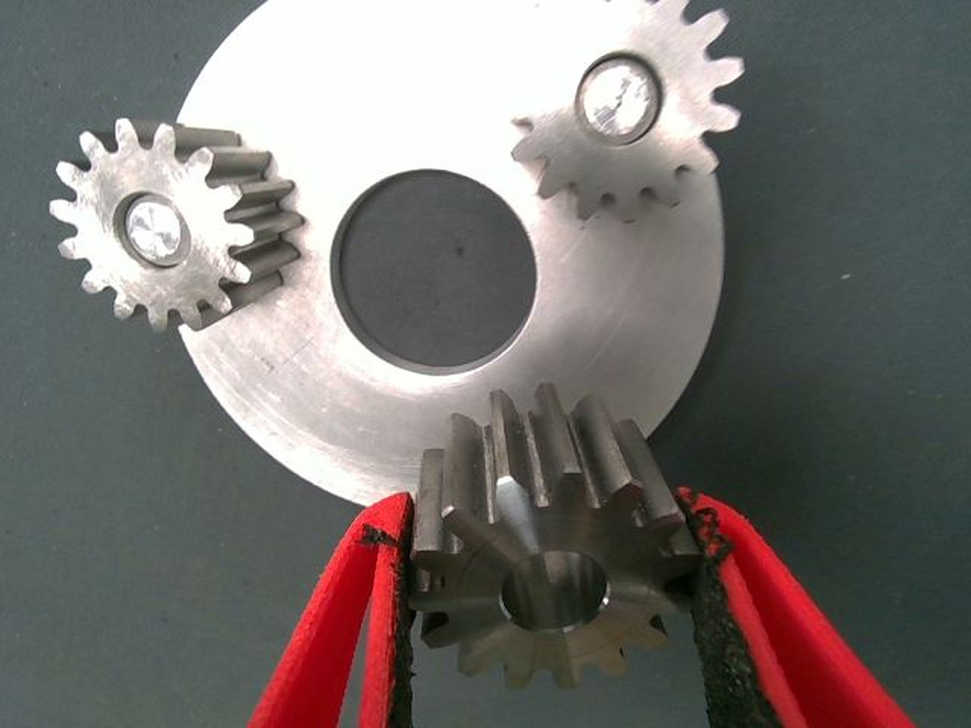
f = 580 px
> Before I pick it up, is the larger gear at [554, 545] wider than 8 cm? (Y/N)
N
> Calculate the distance from the round silver plate at [361, 94] to the smaller gear at [176, 216]. I need it in cm.
4.9
